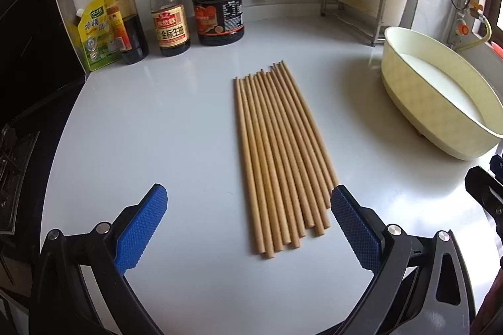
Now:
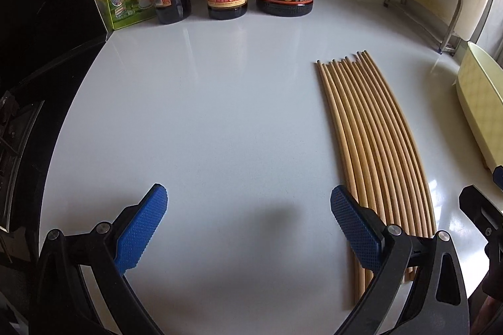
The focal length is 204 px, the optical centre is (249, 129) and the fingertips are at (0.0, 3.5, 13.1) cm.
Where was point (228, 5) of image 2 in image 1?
[174, 44]
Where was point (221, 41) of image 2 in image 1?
[174, 72]
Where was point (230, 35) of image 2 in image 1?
[180, 67]
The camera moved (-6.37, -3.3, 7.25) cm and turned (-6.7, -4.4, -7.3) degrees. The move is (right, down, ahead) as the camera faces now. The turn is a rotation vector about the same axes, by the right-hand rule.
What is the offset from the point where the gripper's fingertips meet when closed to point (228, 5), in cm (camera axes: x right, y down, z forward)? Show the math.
Match in image 1: (174, 44)
Lens distortion: too large to triangulate
Estimated depth ≈ 26.6 cm
Right of the camera ≈ -3.1 cm
Down from the camera ≈ -18.6 cm
From the fingertips = (right, down, depth) - fingertips = (-3.1, -18.6, 26.6) - (0.0, 3.5, 13.1) = (-3.1, -22.1, 13.5) cm
Would closing now pinch that exact spot? no
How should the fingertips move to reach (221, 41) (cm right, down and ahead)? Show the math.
Match in image 1: (174, 72)
Lens distortion: too large to triangulate
Estimated depth ≈ 24.9 cm
Right of the camera ≈ -3.6 cm
Down from the camera ≈ -11.6 cm
From the fingertips = (right, down, depth) - fingertips = (-3.6, -11.6, 24.9) - (0.0, 3.5, 13.1) = (-3.6, -15.1, 11.8) cm
Would closing now pinch that exact spot? no
